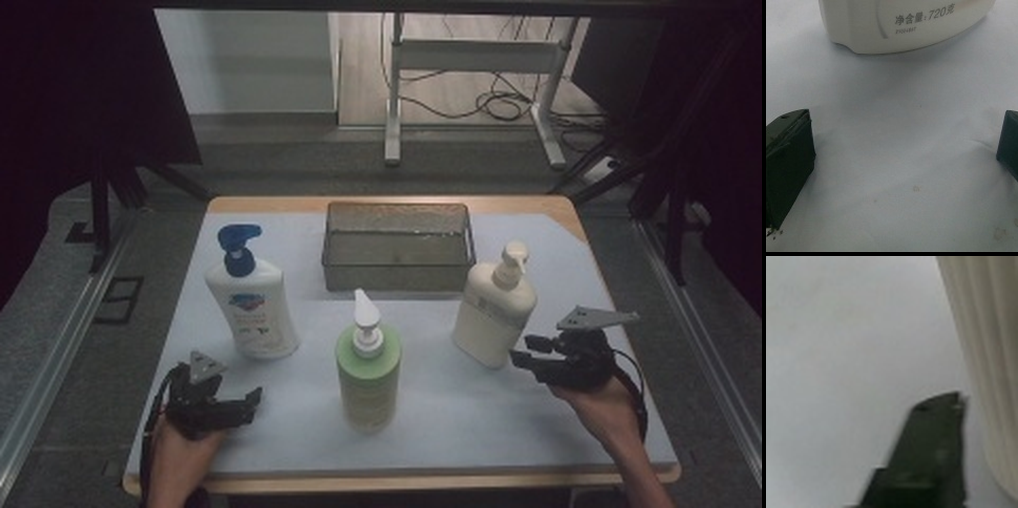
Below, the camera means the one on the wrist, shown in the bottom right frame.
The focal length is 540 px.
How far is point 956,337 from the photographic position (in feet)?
0.704

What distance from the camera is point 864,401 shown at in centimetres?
21.0

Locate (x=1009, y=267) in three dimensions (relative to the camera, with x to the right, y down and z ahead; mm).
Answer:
(19, -19, 88)

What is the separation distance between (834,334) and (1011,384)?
14.0 centimetres

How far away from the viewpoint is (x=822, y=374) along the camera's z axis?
22.3 cm

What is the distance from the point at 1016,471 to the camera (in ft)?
0.495

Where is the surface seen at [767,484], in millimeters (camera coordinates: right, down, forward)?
(-42, 36, 202)

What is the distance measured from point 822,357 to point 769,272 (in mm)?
63

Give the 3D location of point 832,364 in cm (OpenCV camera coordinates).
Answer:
(-2.2, -0.7, 22.5)

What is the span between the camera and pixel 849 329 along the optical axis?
0.233 m

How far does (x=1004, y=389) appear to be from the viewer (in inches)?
4.23

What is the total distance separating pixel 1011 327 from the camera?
87 millimetres

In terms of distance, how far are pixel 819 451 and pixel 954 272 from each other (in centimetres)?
12.7

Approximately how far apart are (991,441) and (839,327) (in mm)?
104

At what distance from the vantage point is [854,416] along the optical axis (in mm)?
207

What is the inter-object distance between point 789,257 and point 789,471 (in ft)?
0.373

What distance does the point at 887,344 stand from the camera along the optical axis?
0.730ft

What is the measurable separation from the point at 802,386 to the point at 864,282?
0.056 metres
